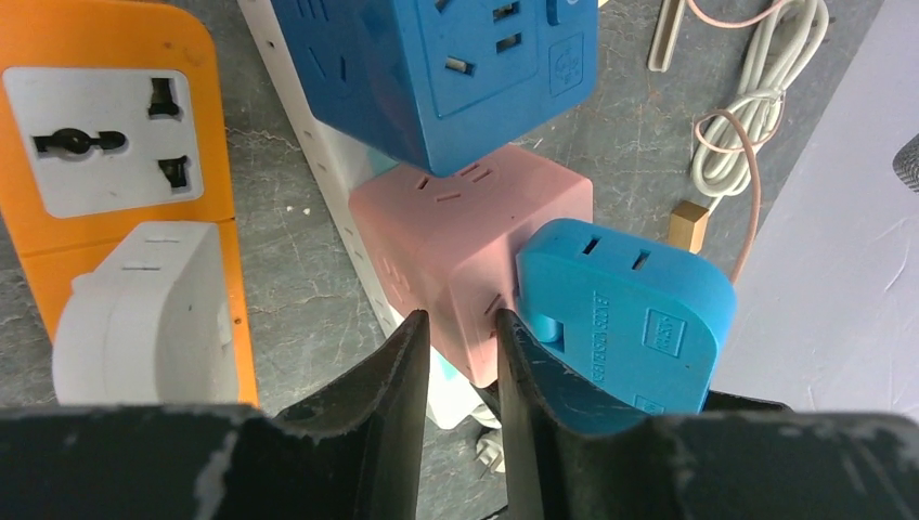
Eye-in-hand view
Query: Which way, right or left, should a helper shove the plug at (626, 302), as seen by the camera, so the gap between it and the gripper shrinks?
Result: left
Query: With the photo rotated by one half turn, is the pink adapter at (444, 228) to the right or left of the white adapter at (103, 118)?
Result: left
Query: Which side edge, right or left, would the plug leave the frame through if it took the shortest horizontal path out?
Result: right
Query: Pulling a blind down over this picture from the top, which disappears first: the plug or the white adapter at (103, 118)?
Result: the white adapter
Query: After the wooden block at (690, 216) and the white adapter at (103, 118) trade places, the white adapter at (103, 118) ends up on which side of where it started in the image, right or left?
Result: right
Query: If the image is turned a quarter turn clockwise, does the wooden block at (690, 216) end up higher or lower than the pink adapter at (444, 228)?
Result: lower
